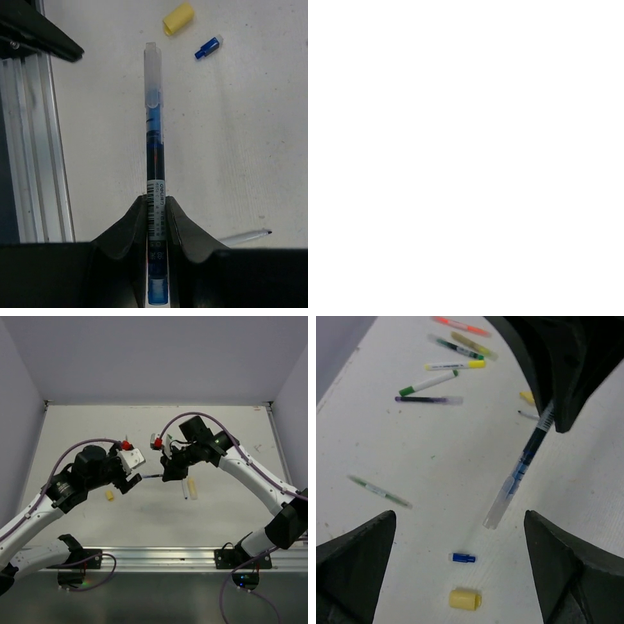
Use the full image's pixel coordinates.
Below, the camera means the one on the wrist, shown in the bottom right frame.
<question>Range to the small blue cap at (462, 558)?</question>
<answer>37.4 centimetres.</answer>
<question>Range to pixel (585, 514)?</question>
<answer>35.4 centimetres.</answer>
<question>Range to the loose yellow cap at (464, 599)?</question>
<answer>35.2 centimetres.</answer>
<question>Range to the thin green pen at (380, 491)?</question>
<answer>45.8 centimetres.</answer>
